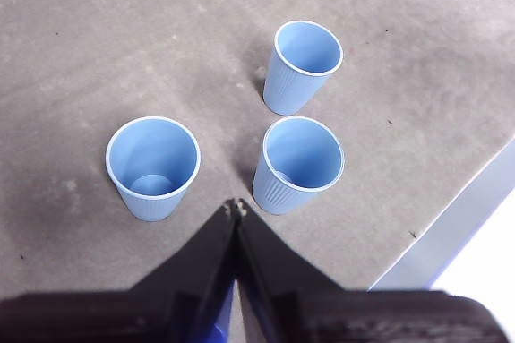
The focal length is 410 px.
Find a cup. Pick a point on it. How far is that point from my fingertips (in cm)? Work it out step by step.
Where the fingertips would meet: pixel (235, 212), depth ≈ 13.3 cm
Cup: pixel (306, 51), depth ≈ 51.5 cm
Ahead = object depth - fingertip depth = 51.5 - 13.3 = 38.2 cm
Right of the fingertips ≈ 9.1 cm
Down from the fingertips ≈ -12.7 cm
Total distance = √(ahead² + right² + down²) = √(38.2² + 9.1² + (-12.7)²) = 41.3 cm
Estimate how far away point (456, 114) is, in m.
0.615
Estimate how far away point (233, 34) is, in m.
0.615
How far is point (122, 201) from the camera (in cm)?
45.3
